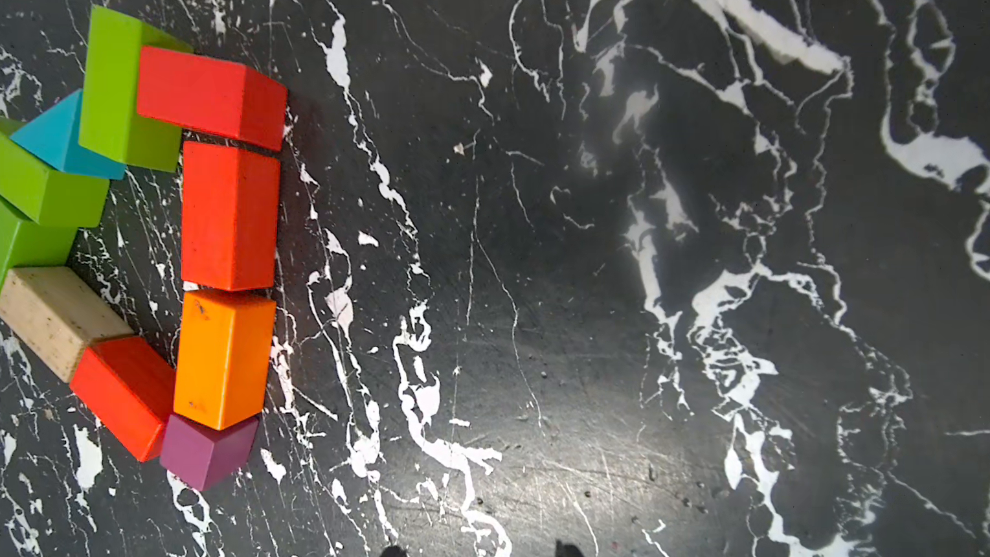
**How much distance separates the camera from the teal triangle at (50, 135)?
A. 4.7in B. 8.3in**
B.

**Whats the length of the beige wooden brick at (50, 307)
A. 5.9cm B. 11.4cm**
A.

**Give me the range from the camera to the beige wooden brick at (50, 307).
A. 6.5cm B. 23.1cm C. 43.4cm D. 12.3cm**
B.

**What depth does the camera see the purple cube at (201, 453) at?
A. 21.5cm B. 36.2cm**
A.

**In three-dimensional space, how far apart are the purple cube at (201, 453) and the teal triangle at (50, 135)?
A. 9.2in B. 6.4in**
B.

